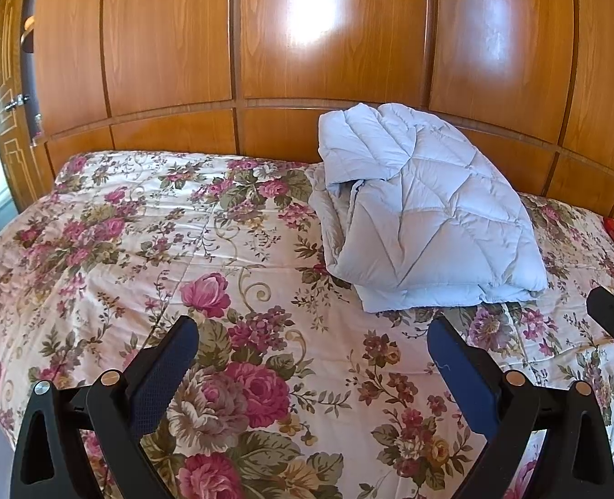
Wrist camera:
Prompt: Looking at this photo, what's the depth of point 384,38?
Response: Roughly 16.4 inches

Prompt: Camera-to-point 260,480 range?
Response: Roughly 6.0 inches

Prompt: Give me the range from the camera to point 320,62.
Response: Roughly 18.4 inches

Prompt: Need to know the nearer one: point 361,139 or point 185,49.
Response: Point 361,139

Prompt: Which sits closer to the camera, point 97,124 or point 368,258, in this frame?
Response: Point 368,258

